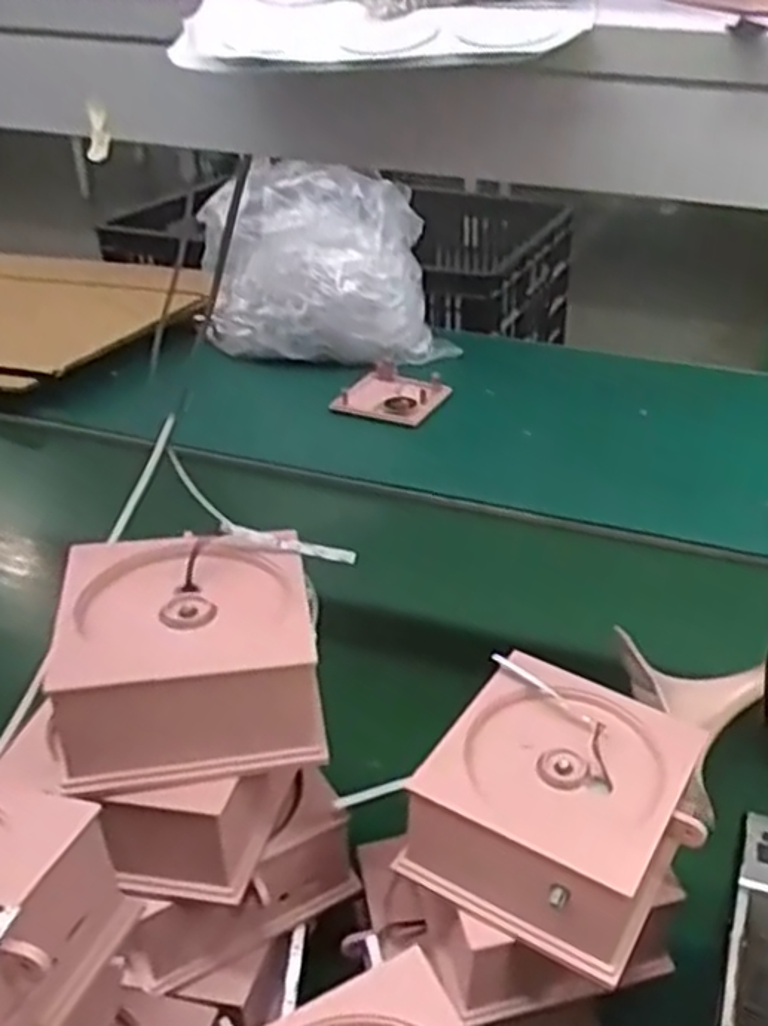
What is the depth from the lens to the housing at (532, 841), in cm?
43.4
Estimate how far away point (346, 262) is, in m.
1.069
